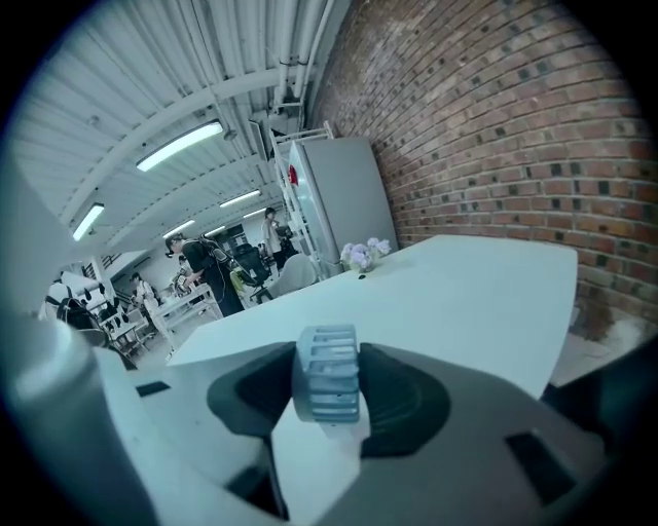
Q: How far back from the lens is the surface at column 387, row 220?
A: 111.1 cm
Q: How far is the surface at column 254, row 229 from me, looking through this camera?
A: 414.6 cm
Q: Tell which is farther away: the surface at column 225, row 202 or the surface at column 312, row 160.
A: the surface at column 225, row 202
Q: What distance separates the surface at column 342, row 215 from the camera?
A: 100.3 cm
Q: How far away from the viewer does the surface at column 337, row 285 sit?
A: 54.5 cm
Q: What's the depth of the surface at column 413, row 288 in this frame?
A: 38.1 cm
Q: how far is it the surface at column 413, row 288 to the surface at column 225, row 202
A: 477.7 cm
